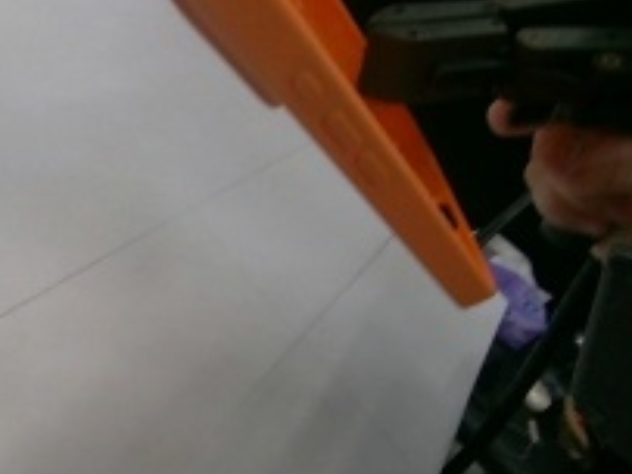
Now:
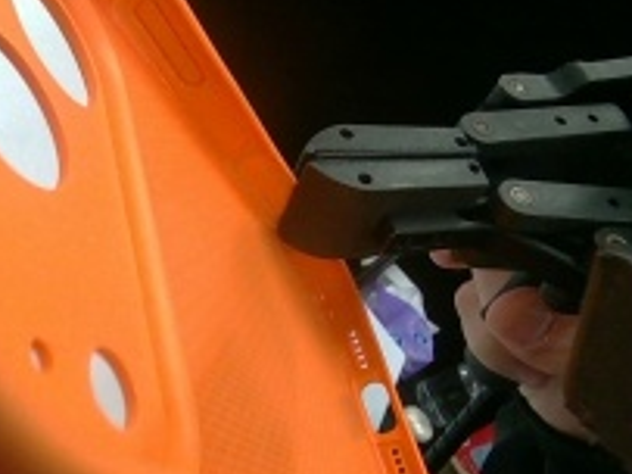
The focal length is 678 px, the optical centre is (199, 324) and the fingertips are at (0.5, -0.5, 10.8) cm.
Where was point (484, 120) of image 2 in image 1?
out of view
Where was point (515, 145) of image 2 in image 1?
[536, 9]
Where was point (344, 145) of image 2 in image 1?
[400, 16]
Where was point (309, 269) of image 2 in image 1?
[386, 120]
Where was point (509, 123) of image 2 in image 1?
out of view
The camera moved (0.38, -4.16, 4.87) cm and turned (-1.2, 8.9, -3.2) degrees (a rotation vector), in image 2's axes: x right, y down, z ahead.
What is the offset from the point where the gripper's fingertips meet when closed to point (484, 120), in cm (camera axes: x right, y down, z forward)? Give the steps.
In image 1: out of view, so can't triangulate
Depth ≈ 15.6 cm
Right of the camera = (x - centre x) · depth / focal length = (484 - 199) · 15.6 / 678 = 6.6 cm
Down from the camera = (y - centre y) · depth / focal length = (120 - 324) · 15.6 / 678 = -4.7 cm
From the fingertips = (right, down, depth) - fingertips = (6.6, -4.7, 15.6) - (0.5, -0.5, 10.8) = (6.1, -4.2, 4.8) cm
Would the fingertips close on that exact spot? no
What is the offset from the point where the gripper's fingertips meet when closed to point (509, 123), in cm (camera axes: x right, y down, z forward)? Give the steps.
In image 1: out of view, so can't triangulate
Depth ≈ 15.6 cm
Right of the camera = (x - centre x) · depth / focal length = (509 - 199) · 15.6 / 678 = 7.1 cm
Down from the camera = (y - centre y) · depth / focal length = (123 - 324) · 15.6 / 678 = -4.6 cm
From the fingertips = (right, down, depth) - fingertips = (7.1, -4.6, 15.6) - (0.5, -0.5, 10.8) = (6.6, -4.1, 4.8) cm
Would the fingertips close on that exact spot? no
